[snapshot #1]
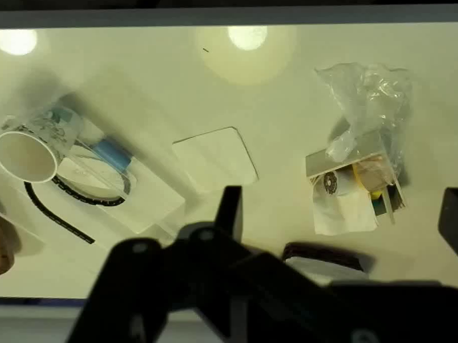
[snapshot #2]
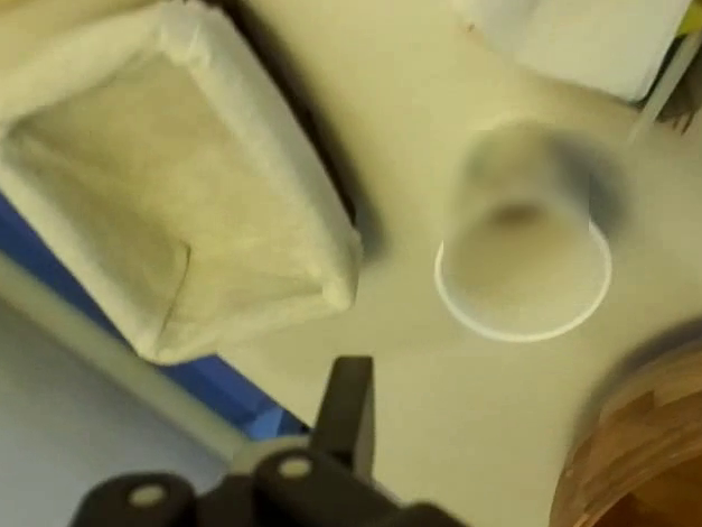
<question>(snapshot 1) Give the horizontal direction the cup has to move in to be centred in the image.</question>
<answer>Right.</answer>
